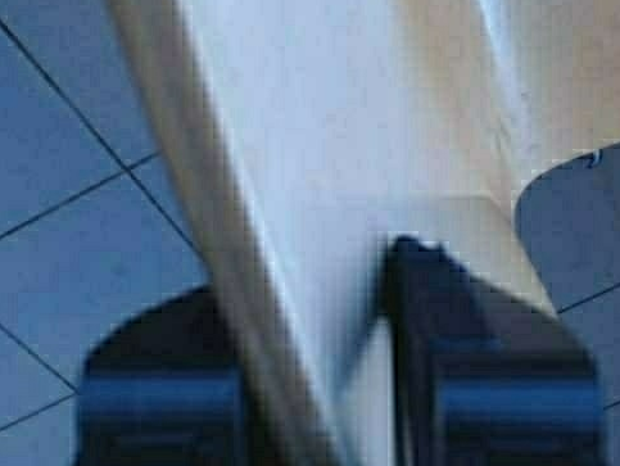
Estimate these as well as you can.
<question>Compute the depth of the point at 60,449 in camera coordinates. Answer in m. Just the number.</question>
<answer>1.273</answer>
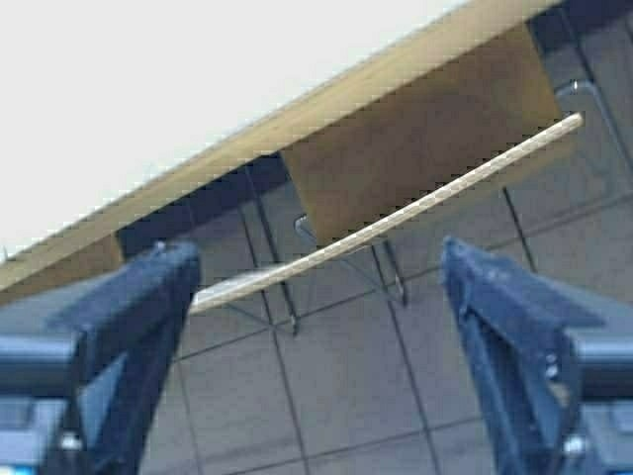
<question>Compute the depth of the point at 261,117 in camera coordinates. Answer in m. Just the number.</question>
<answer>0.529</answer>
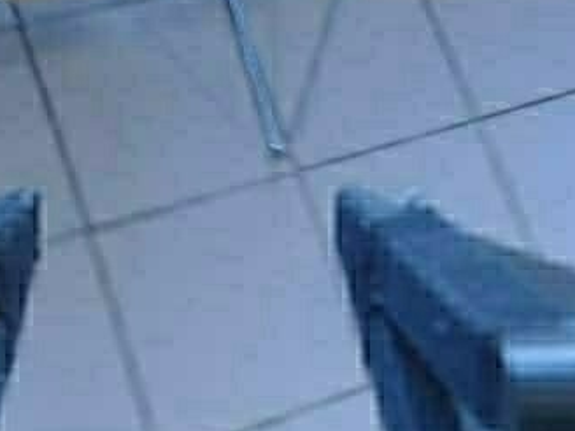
<question>Compute the depth of the point at 155,148 in camera coordinates. Answer in m. Just the number.</question>
<answer>1.415</answer>
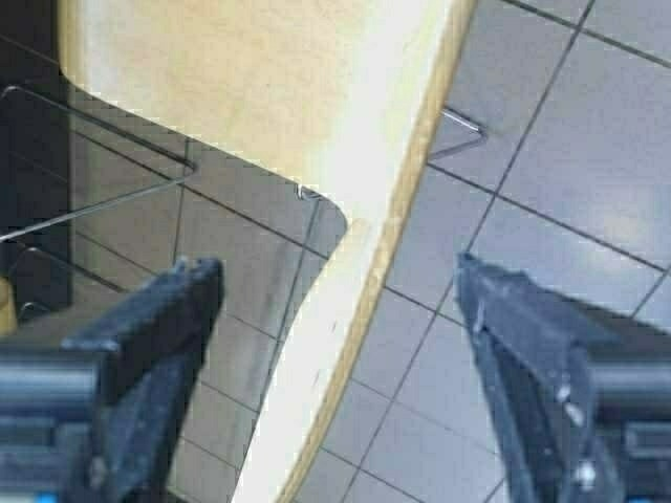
<question>Compute the depth of the point at 420,269 in camera coordinates. Answer in m. Just the number.</question>
<answer>1.200</answer>
